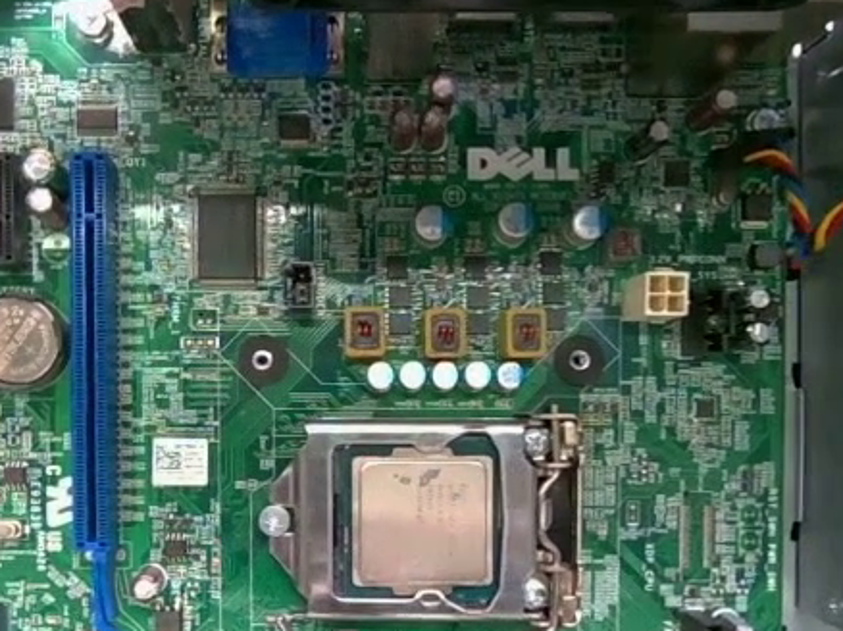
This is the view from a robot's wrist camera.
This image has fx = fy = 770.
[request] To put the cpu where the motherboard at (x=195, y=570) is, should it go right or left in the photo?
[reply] Left.
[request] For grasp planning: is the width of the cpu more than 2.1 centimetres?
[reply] Yes.
